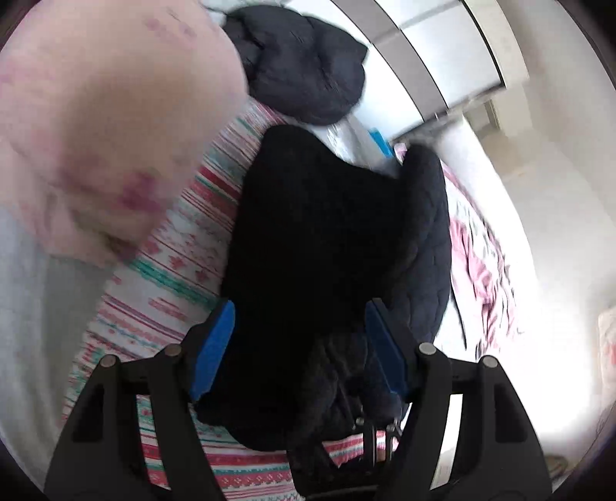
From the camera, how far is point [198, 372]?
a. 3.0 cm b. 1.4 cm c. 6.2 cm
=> c
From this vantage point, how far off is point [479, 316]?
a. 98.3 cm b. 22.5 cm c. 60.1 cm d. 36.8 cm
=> c
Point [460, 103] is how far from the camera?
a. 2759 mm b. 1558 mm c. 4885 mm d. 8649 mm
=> b
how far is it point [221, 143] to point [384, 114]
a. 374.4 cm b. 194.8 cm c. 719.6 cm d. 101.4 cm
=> b
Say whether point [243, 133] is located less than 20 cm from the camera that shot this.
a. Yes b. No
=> b
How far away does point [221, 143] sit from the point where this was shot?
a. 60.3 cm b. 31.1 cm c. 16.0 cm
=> b
